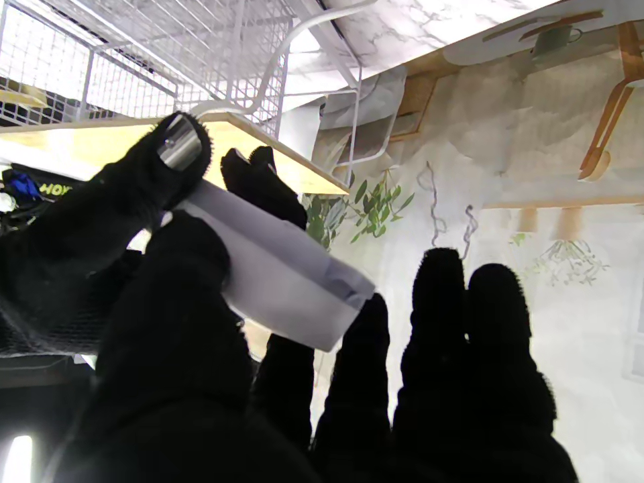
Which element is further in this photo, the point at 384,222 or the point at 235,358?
the point at 384,222

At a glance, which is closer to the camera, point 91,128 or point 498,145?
point 91,128

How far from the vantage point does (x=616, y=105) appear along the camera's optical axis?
0.500m

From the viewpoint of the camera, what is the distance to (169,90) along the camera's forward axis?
654 millimetres

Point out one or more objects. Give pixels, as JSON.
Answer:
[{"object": "mesh drawer", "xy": [145, 61]}]

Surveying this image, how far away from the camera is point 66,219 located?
4.99 inches

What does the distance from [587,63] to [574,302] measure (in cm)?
38.0

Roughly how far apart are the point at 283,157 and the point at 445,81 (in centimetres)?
55.5

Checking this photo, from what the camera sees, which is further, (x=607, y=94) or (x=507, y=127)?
(x=507, y=127)

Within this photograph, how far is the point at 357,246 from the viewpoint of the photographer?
0.823m

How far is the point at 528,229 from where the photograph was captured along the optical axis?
1.751 feet

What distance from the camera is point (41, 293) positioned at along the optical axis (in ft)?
0.452

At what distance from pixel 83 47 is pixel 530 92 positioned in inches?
27.21

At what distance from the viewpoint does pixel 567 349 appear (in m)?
0.449

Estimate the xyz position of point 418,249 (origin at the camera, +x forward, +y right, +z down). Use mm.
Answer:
(681, 184, 16)

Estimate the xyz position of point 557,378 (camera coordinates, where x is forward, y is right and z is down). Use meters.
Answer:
(0.448, 0.306, 0.178)

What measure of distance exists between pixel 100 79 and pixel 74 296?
588 millimetres

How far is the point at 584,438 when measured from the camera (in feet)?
1.339
